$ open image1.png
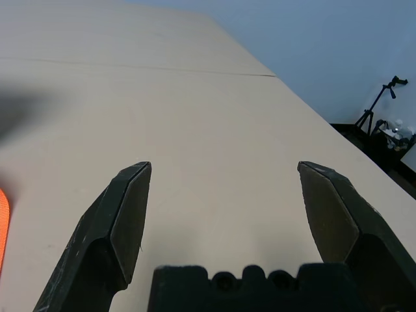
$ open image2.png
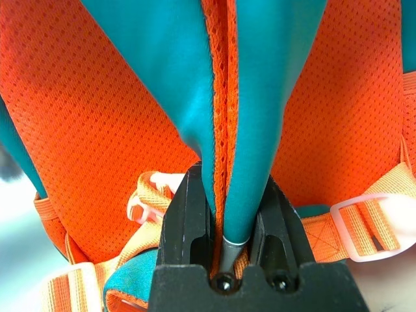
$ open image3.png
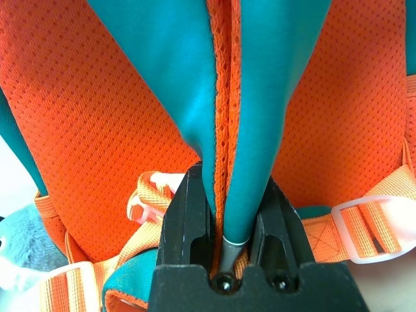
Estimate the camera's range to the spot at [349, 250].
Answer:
Roughly 132 millimetres.
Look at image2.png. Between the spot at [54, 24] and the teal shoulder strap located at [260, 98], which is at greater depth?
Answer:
The spot at [54, 24].
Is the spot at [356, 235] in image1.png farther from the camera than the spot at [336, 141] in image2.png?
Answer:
No.
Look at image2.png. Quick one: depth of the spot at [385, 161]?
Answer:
Roughly 144 millimetres.
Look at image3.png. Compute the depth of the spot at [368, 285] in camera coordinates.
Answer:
Roughly 161 millimetres.
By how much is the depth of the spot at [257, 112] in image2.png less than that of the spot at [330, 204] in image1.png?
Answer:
25 millimetres.
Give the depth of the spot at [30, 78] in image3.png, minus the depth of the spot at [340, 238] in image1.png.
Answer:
26 millimetres.
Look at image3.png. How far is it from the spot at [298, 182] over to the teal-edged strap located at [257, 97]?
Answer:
Roughly 89 millimetres.
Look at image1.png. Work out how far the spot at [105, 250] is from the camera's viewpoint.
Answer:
Roughly 75 millimetres.
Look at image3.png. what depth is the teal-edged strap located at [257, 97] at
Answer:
Roughly 67 millimetres.
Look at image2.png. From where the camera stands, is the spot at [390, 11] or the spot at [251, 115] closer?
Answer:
The spot at [251, 115].
